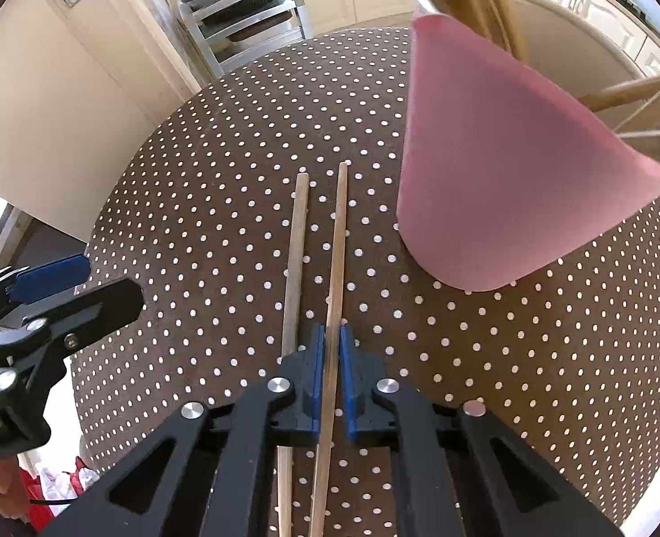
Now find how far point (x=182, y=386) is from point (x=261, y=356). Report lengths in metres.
roughly 0.059 m

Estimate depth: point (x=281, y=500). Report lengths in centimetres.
11.1 cm.

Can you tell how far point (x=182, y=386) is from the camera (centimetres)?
Approximately 13.9 cm.

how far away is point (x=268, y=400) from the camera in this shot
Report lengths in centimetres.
Looks like 6.9 cm.

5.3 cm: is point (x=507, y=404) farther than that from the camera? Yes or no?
yes

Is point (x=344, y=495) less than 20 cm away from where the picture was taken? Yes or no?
yes

